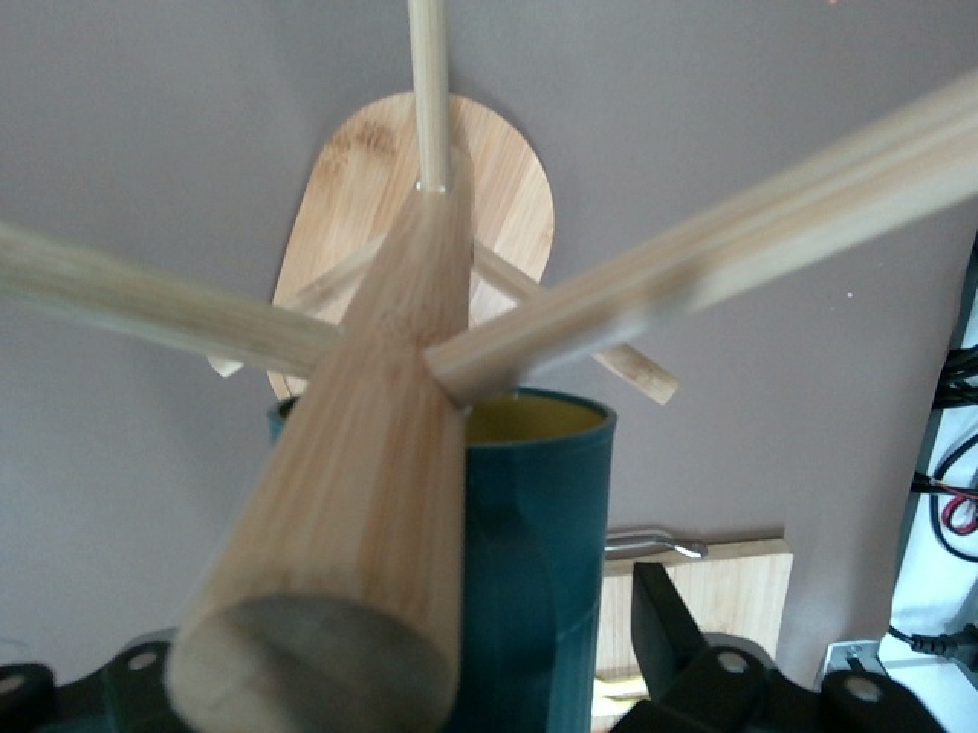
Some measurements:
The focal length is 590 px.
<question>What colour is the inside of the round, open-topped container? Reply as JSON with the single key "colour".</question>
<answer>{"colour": "yellow"}</answer>
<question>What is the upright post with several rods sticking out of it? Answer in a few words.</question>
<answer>A mug tree, or peg rack</answer>
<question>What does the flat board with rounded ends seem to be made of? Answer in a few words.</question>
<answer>Light-coloured wood, perhaps bamboo</answer>
<question>what depth is the wooden peg rack at (382, 381) at
Reply in plain English.</question>
<answer>The camera depth at the wooden peg rack at (382, 381) is 0.074 m.</answer>
